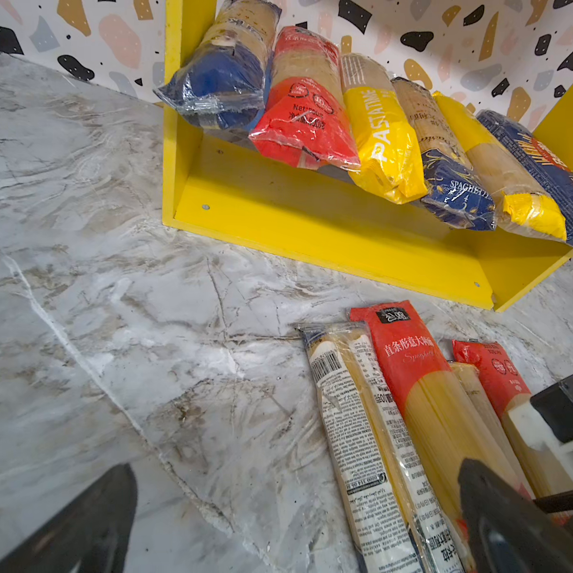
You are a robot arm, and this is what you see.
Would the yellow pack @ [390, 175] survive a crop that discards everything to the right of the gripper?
No

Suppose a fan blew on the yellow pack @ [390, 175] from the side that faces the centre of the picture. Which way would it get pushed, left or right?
Right

